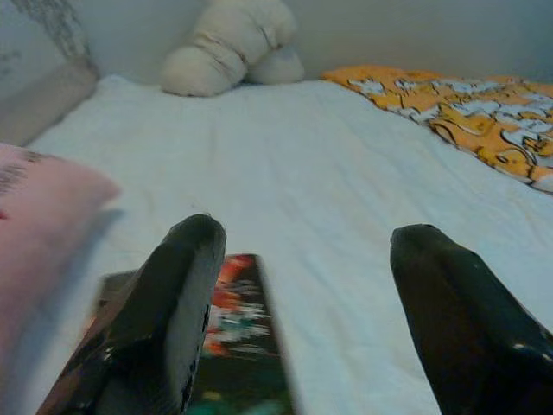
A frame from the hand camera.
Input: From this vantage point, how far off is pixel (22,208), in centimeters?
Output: 25.9 centimeters
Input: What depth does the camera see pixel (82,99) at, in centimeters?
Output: 88.9 centimeters
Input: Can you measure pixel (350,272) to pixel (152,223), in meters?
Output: 0.245 meters
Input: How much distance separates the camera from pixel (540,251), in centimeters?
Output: 42.4 centimeters
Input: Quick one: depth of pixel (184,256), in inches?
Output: 2.9 inches
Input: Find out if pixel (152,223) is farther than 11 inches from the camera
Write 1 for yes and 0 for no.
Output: 1
